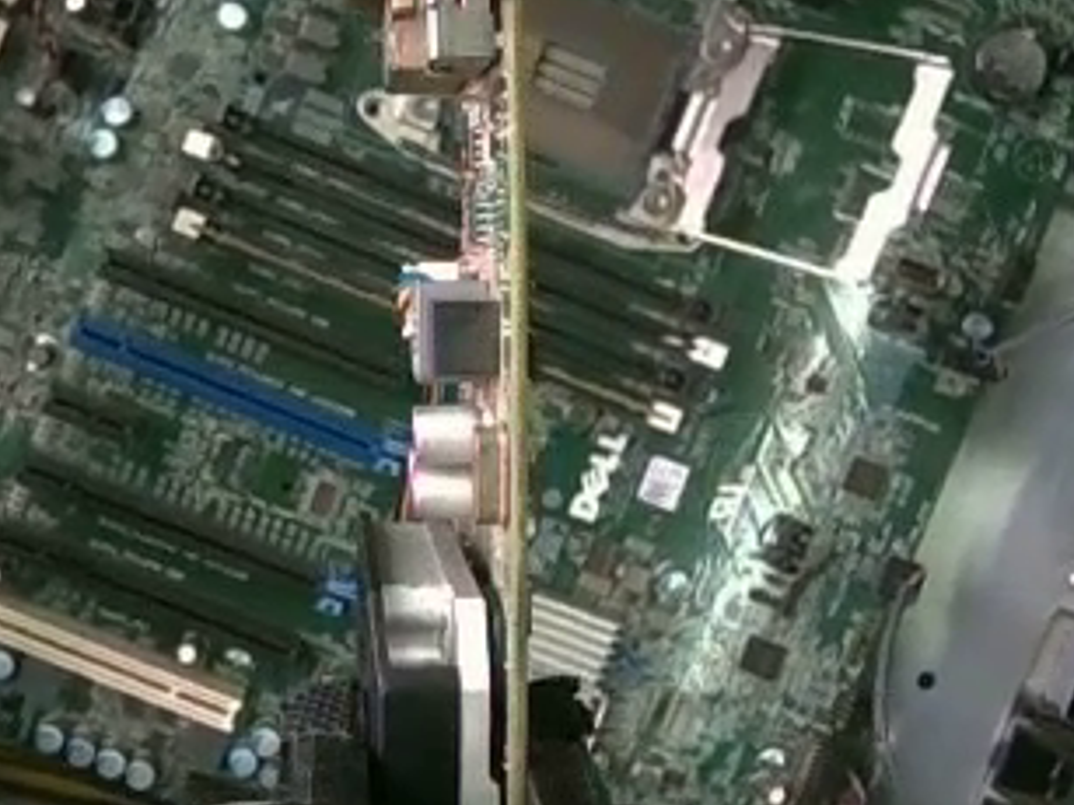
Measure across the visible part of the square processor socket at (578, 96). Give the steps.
True span ~ 4.8 cm
Edge pixels: (551, 162), (617, 3)
Span in the image = sqrt((617 - 551)**2 + (162 - 3)**2) = 172 px
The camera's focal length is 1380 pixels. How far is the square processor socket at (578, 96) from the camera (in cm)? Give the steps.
Distance = focal length * true span / span in the image = 1380 * 4.8 / 172 = 38.5 cm
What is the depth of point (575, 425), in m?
0.387
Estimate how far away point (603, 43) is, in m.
0.385
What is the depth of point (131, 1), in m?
0.373
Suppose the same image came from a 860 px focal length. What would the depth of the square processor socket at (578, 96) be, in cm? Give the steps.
Distance = focal length * true span / span in the image = 860 * 4.8 / 172 = 24.0 cm
